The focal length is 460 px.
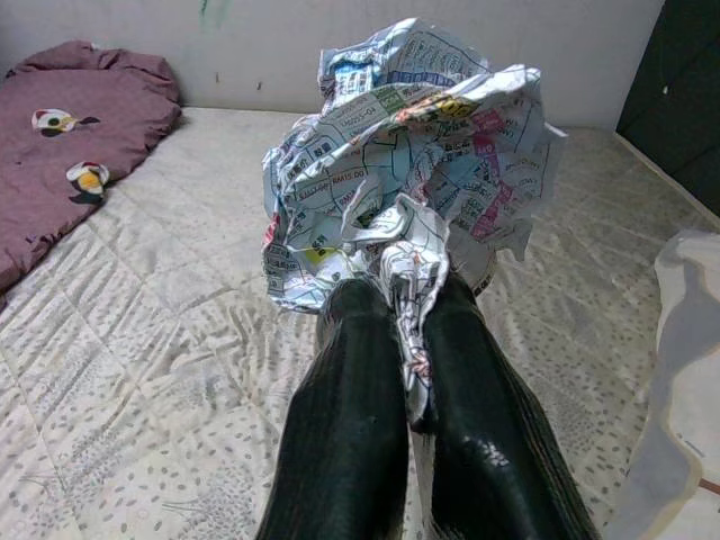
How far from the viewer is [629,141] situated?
1.188m

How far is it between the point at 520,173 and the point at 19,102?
4.164 feet

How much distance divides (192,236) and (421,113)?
2.405ft

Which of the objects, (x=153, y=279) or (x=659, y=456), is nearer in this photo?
(x=659, y=456)

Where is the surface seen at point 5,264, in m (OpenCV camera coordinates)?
(-0.511, -0.003, 0.653)

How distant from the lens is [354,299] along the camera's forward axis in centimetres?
8.1

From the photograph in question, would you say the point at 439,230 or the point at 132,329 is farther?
the point at 132,329

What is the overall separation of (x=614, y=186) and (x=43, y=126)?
4.118ft

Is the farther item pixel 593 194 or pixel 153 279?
pixel 593 194

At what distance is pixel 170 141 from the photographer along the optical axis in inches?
41.87

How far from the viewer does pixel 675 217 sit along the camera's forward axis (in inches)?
35.45

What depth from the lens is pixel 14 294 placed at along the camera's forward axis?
0.639m

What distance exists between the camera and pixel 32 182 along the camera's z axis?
2.727ft

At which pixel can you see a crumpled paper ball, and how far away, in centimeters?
(404, 168), 10.8 centimeters

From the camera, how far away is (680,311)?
1.828 ft

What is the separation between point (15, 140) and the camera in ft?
3.119

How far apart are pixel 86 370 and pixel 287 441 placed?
1.913ft

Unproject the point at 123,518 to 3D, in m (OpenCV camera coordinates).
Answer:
(-0.215, 0.227, 0.412)
